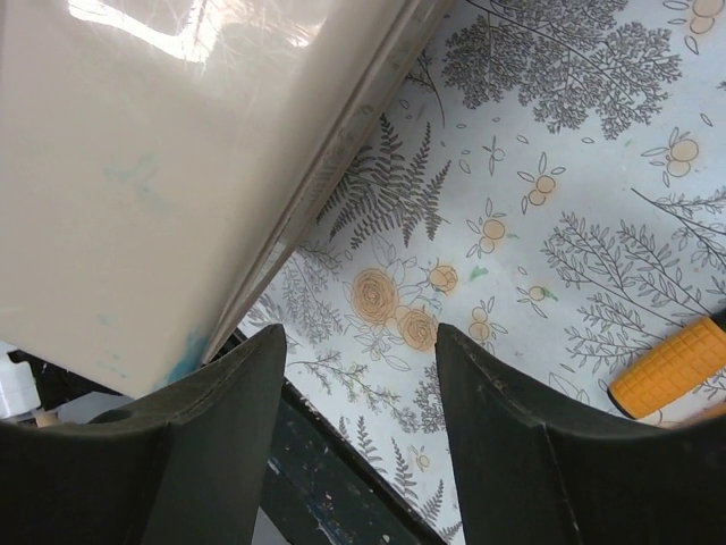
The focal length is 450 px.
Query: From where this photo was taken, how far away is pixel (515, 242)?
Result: 24.8 cm
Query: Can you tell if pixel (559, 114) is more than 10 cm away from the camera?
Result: yes
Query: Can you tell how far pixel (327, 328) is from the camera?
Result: 34.4 cm
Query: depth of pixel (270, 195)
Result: 13.6 cm
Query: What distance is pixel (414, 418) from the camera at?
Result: 30.2 cm
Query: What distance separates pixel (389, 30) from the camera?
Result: 11.5 cm
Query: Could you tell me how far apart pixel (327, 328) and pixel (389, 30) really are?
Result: 25.4 cm
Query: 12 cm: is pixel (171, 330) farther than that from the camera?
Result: yes
